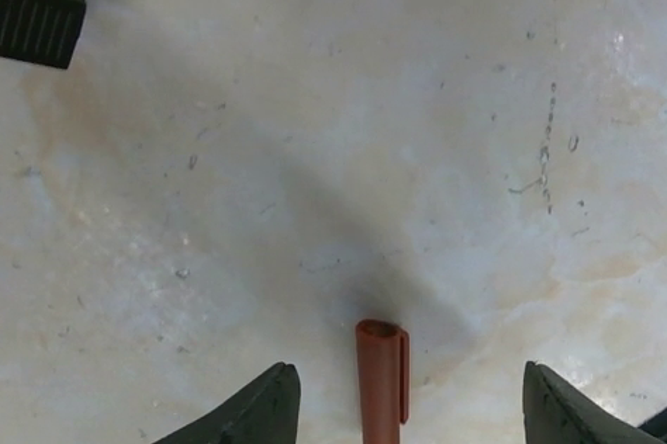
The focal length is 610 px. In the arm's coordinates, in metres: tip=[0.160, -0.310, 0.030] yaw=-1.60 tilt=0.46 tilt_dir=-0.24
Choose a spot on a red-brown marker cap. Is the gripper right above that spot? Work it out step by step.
Red-brown marker cap: pixel (382, 405)
Spot straight below the gripper: (403, 348)
Offset right in the image: about -0.006 m
Offset up in the image: about -0.018 m
Image right, in the arm's axes = (cos(yaw), sin(yaw)) = (cos(-1.60), sin(-1.60)) = (-0.029, -1.000)
Image up, in the arm's axes = (-sin(yaw), cos(yaw)) = (1.000, -0.029)
Move = offset right * image right + offset up * image up = -0.006 * (-0.029, -1.000) + (-0.018) * (1.000, -0.029) = (-0.018, 0.007) m
Target = tip + move = (0.160, -0.310) + (-0.018, 0.007) = (0.142, -0.303) m
Distance to move = sqrt((-0.018)^2 + 0.007^2) = 0.019 m
Lined up (within 0.02 m)? 0.019 < 0.02, so yes
